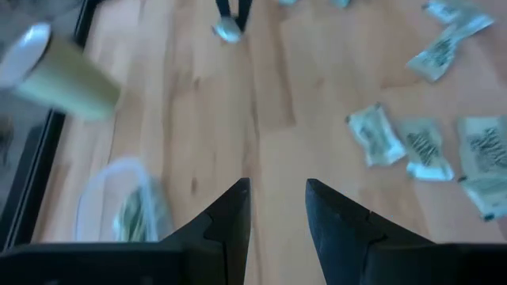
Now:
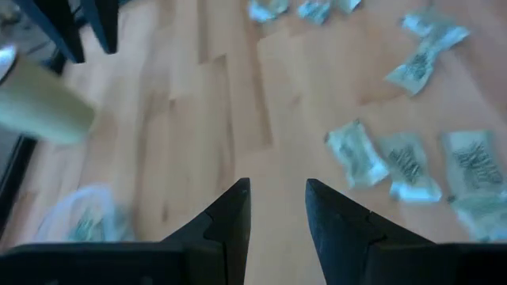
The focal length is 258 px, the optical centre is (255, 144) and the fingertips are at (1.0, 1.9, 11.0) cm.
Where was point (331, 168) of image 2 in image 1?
[351, 148]
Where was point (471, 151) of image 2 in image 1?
[484, 136]
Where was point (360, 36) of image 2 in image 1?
[383, 21]
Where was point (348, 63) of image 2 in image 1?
[371, 48]
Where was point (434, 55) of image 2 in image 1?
[456, 42]
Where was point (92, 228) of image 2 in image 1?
[129, 198]
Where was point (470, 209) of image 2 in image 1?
[479, 189]
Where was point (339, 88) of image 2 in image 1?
[361, 72]
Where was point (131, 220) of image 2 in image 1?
[163, 193]
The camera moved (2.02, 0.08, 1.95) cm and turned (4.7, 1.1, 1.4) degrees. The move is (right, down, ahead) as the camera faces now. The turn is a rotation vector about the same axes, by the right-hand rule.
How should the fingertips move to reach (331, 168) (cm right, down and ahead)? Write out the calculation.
In image 1: (351, 148)
Lens distortion: small
Without the rotation = (351, 148) rotated by (-4.7, -1.1, -1.4) degrees = (346, 167)
Shift in x = 346 - 331 = 15 px
Pixels from centre = 346 - 255 = 91 px
Depth = (focal length * move right - pixels from centre * move ahead) / shift = (258 * 2.02 - 91 * 1.95) / 15 = (521.16 - 177.45) / 15 = 343.71 / 15 = 22.9 cm
Right of the camera = (x - centre x) * depth / focal length = (331 - 255) * 22.9 / 258 = 6.7 cm
Down from the camera = (y - centre y) * depth / focal length = (168 - 144) * 22.9 / 258 = 2.1 cm
From the fingertips = (right, down, depth) - fingertips = (6.7, 2.1, 22.9) - (1.0, 1.9, 11.0) = (5.7, 0.2, 11.9) cm
Would the fingertips close on that exact spot? no
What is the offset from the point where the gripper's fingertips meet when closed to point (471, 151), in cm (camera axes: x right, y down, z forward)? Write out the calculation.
In image 1: (484, 136)
Lens distortion: small
Without the rotation = (484, 136) rotated by (-4.7, -1.1, -1.4) degrees = (475, 152)
Shift in x = 475 - 471 = 4 px, too small to triangulate
Depth: about 18.6 cm
Right of the camera: about 15.8 cm
Down from the camera: about 0.5 cm
From the fingertips = (right, down, depth) - fingertips = (15.8, 0.5, 18.6) - (1.0, 1.9, 11.0) = (14.8, -1.4, 7.6) cm
Would the fingertips close on that exact spot? no
